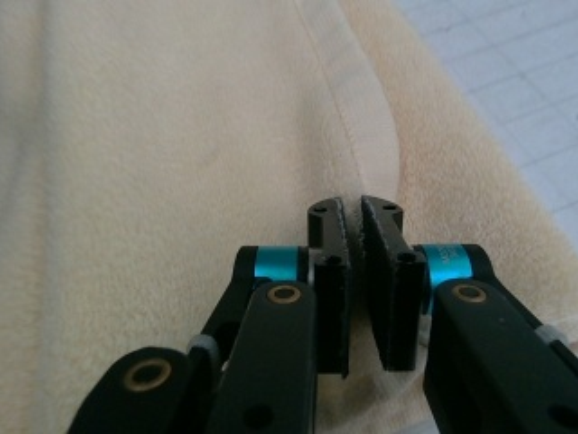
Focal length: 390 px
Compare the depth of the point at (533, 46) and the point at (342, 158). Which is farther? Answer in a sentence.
From the camera's viewpoint, the farther of the point at (533, 46) and the point at (342, 158) is the point at (533, 46).

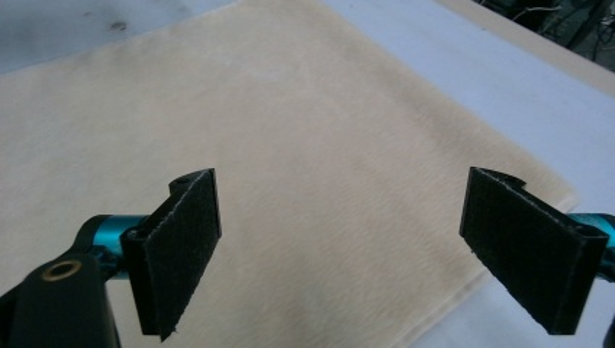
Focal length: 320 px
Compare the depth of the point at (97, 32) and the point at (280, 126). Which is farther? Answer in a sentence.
From the camera's viewpoint, the farther of the point at (97, 32) and the point at (280, 126) is the point at (97, 32).

